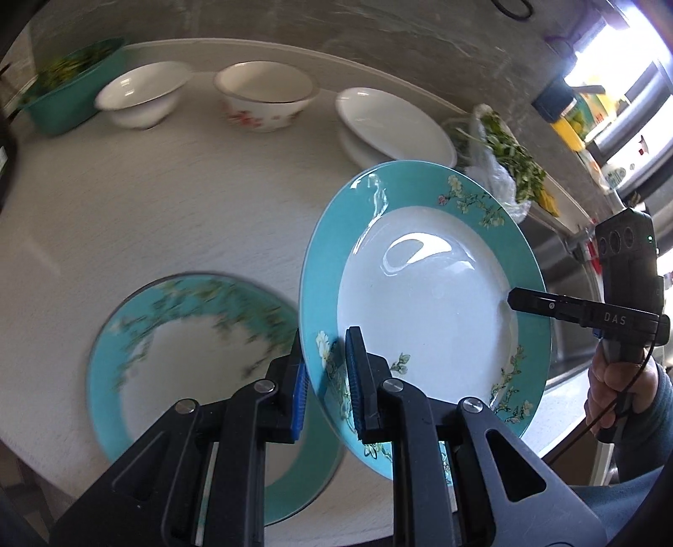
Q: So how far away from us is the surface at (260, 335) in this picture?
A: 7.7 inches
Q: From where the camera stands, is the surface at (194, 395) or the surface at (523, 157) closer?
A: The surface at (194, 395)
Q: distance camera the surface at (416, 208)
A: 6.5 inches
Q: Tell me the distance from the viewpoint to the surface at (169, 271).
A: 7.5 inches
Q: Along the camera's viewing axis, how much farther is the surface at (288, 84) than the surface at (292, 368)?
A: 8.3 inches
